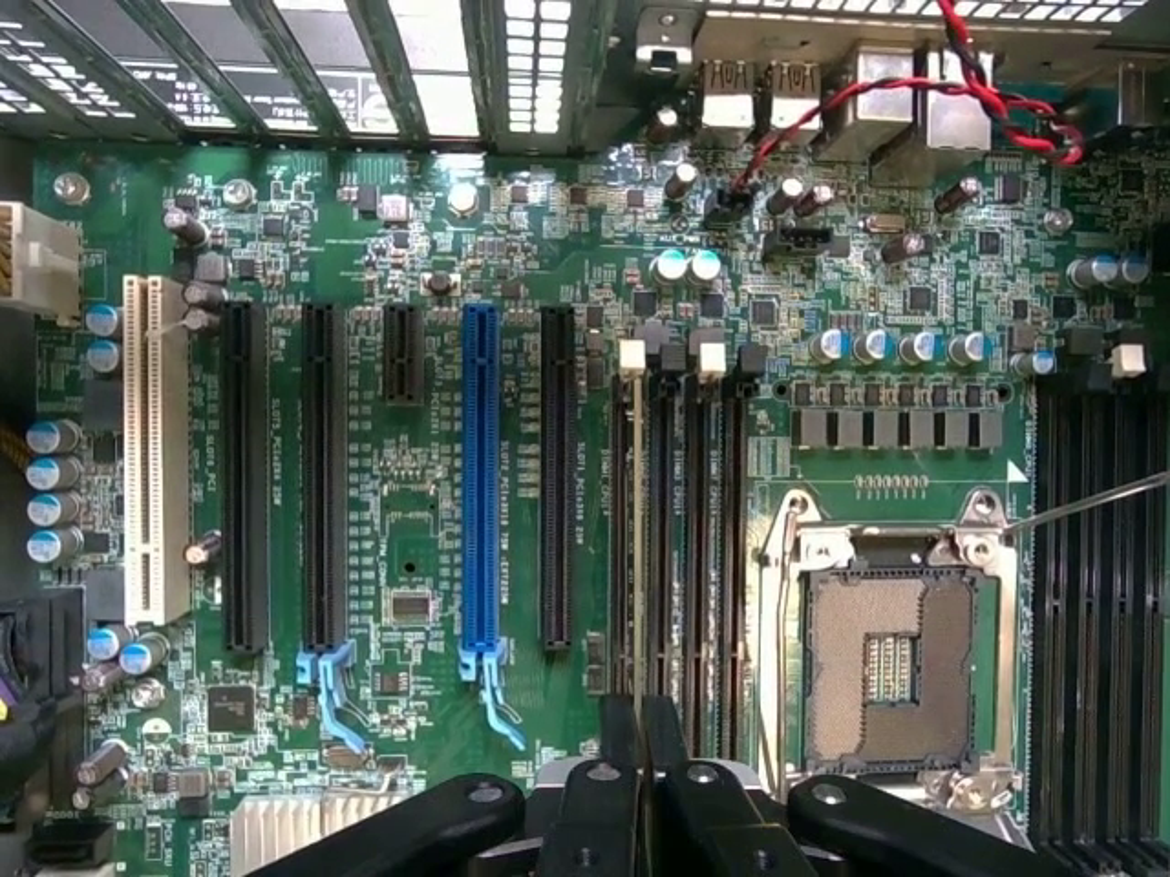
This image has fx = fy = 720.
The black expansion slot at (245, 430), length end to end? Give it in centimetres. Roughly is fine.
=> 9 cm
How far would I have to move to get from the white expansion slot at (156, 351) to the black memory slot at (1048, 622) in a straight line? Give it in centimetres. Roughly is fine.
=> 26 cm
